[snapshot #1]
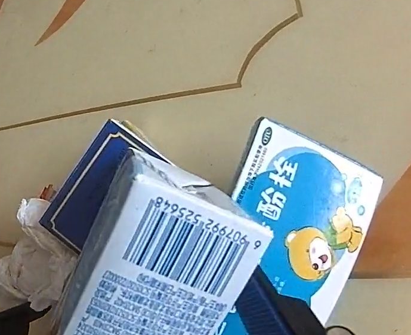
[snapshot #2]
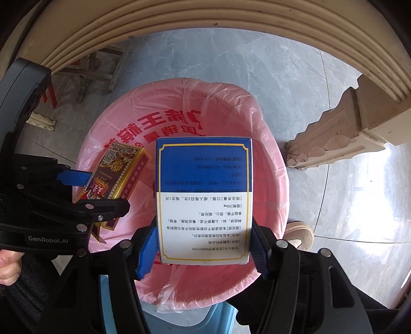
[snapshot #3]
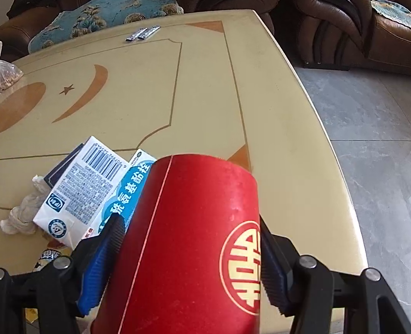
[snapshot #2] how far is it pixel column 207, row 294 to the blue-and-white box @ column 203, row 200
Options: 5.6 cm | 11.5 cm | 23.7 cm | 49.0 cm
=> 11.5 cm
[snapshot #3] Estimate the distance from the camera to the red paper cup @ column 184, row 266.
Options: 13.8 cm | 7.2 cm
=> 7.2 cm
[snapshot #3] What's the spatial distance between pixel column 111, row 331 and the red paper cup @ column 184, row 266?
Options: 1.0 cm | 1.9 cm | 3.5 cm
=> 3.5 cm
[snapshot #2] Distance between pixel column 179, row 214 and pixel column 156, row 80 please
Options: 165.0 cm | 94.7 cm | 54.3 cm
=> 54.3 cm
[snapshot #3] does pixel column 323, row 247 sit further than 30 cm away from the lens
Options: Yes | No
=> No
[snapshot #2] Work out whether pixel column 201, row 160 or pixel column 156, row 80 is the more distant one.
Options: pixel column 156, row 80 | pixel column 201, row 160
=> pixel column 156, row 80
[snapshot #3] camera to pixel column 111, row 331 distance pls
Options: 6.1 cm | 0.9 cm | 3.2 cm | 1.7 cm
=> 6.1 cm
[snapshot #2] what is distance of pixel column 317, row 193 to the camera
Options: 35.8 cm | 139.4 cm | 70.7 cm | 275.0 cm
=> 35.8 cm
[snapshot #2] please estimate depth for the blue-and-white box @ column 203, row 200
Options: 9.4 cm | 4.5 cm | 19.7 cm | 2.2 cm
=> 9.4 cm
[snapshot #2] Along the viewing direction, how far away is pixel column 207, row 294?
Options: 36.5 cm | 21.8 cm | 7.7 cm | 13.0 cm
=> 13.0 cm
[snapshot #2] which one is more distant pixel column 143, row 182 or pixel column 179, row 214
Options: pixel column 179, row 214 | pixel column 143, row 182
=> pixel column 143, row 182
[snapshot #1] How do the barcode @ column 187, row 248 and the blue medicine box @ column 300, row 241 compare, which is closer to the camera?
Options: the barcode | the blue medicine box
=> the barcode
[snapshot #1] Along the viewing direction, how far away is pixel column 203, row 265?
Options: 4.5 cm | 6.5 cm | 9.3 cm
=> 9.3 cm
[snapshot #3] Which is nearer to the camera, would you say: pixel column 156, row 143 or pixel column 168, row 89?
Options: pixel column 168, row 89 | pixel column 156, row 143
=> pixel column 156, row 143
